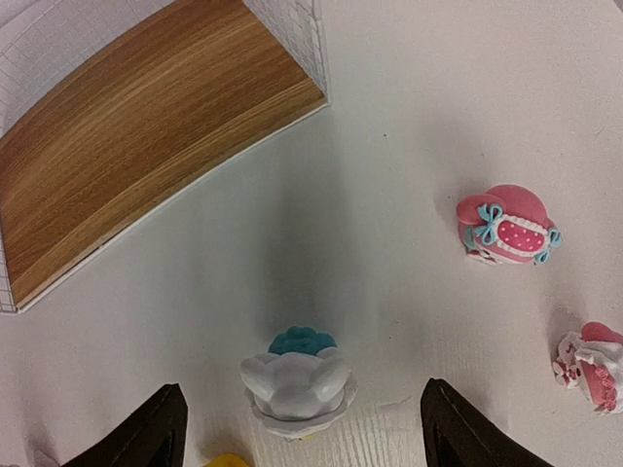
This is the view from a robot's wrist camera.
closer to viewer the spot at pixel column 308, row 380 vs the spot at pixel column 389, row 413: the spot at pixel column 308, row 380
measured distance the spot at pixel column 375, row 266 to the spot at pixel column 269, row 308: 2.6in
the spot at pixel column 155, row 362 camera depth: 7.4in
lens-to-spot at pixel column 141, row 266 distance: 8.0in
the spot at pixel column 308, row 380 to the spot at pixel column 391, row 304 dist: 3.2in
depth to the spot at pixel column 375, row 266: 7.4in
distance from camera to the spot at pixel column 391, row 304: 7.2in
